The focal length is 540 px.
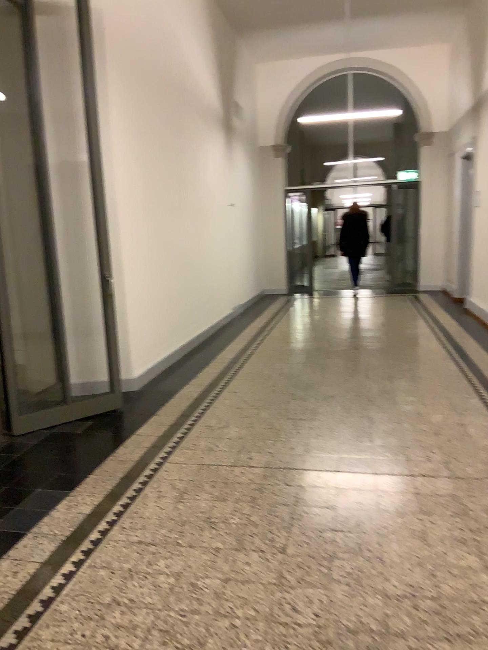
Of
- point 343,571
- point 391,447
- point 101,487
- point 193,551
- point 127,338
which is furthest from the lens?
point 127,338

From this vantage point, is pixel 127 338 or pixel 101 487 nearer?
pixel 101 487

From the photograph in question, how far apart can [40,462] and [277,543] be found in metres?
1.62

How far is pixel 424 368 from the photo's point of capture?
479 centimetres

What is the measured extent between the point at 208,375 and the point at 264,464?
67.8 inches

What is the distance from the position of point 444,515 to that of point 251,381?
2.26 meters

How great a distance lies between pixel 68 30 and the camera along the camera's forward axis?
13.8 feet

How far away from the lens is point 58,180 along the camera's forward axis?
174 inches

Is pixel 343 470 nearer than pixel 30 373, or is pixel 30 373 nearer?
pixel 343 470

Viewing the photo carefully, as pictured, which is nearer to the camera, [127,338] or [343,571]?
[343,571]

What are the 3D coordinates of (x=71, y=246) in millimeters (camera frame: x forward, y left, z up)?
(4512, 1433, 598)

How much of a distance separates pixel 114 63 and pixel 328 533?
12.7ft

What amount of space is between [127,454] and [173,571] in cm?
120

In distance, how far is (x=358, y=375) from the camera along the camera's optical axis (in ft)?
15.3

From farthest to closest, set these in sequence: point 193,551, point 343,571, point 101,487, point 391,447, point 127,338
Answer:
point 127,338
point 391,447
point 101,487
point 193,551
point 343,571

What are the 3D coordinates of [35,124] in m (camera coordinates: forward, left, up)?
(4.32, 1.65, 1.55)

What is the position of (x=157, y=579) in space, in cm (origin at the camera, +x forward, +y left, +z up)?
(216, 34, -104)

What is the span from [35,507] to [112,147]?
2.86 m

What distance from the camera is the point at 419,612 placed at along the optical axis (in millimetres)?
1923

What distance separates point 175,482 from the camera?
2979 mm

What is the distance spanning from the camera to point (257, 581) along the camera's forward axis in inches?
82.9

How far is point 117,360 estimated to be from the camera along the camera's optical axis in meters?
4.25

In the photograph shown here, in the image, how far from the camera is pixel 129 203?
176 inches
